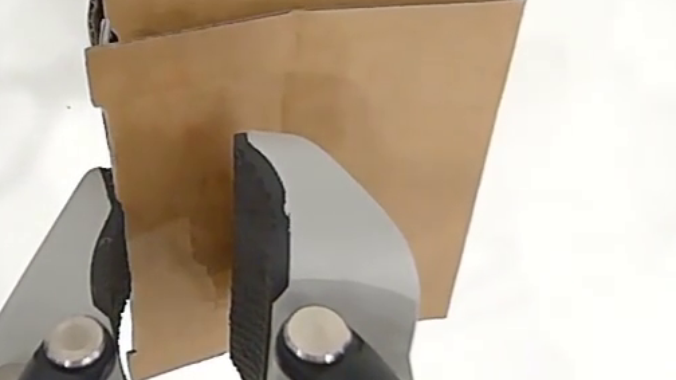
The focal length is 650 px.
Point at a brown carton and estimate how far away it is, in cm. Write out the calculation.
Location: (352, 26)
Opposite edges: (111, 147), (502, 91)
Size in pixels = √((502 - 111)² + (147 - 91)²) = 395 px
Real size ≈ 7.8 cm
Distance from the camera = focal length · real size / size in pixels = 650 · 7.8 / 395 = 12.8 cm
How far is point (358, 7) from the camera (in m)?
0.12
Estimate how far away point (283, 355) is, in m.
0.09
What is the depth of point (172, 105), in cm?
12.6
